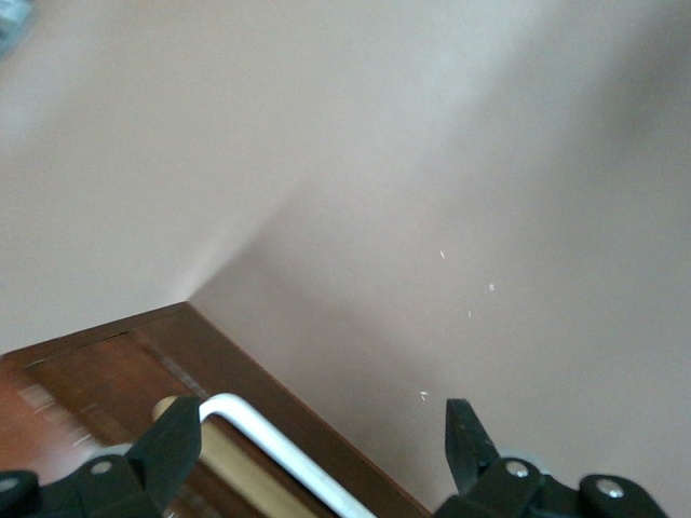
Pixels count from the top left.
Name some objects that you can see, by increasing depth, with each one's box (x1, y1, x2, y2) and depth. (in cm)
1. brown wooden cabinet: [0, 303, 429, 518]; 22.0 cm
2. white metal handle: [200, 394, 376, 518]; 25.4 cm
3. beige wooden stick: [153, 397, 315, 518]; 26.0 cm

